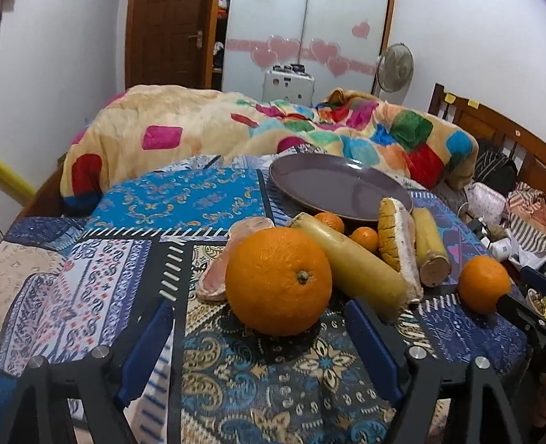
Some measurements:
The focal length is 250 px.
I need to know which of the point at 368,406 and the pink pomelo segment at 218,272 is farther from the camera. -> pink pomelo segment at 218,272
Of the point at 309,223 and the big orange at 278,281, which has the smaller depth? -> big orange at 278,281
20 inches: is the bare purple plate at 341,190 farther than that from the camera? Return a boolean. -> false
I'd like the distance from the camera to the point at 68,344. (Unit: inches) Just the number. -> 4
